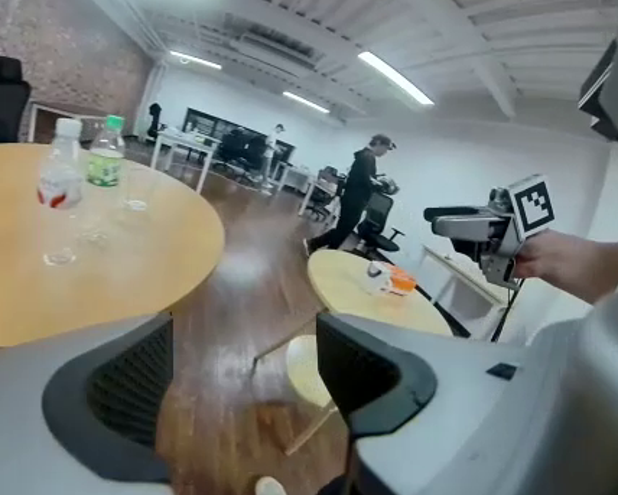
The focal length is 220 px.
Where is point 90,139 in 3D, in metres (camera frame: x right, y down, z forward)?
(-3.932, -1.900, 2.343)

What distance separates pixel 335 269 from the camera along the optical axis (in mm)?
842

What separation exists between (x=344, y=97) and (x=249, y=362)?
17.544 feet

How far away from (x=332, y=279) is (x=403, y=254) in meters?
3.335

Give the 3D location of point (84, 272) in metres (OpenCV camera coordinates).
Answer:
(-0.360, 0.060, 0.241)

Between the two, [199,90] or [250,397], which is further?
[199,90]

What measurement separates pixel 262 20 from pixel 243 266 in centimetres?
308.8

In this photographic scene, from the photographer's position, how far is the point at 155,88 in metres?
3.583

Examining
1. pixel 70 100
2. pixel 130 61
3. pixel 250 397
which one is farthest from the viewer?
pixel 130 61

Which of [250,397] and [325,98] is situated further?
[325,98]

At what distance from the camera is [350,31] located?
81.91 inches

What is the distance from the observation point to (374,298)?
783 mm

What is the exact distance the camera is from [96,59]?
1.504 m

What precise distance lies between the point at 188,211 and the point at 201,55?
5.266 m

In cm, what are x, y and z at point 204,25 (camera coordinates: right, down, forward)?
(-162.4, -401.4, 235.6)

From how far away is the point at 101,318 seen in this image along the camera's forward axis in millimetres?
215

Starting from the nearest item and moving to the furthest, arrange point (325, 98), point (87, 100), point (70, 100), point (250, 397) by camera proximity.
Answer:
point (250, 397)
point (70, 100)
point (87, 100)
point (325, 98)

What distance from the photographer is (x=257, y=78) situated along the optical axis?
423.2cm

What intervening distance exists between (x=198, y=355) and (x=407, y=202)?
382.5cm

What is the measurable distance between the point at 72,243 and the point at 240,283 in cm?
156.3

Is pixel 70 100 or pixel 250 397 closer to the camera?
pixel 250 397

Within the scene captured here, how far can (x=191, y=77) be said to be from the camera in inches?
148.29

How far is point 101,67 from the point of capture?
172.1cm
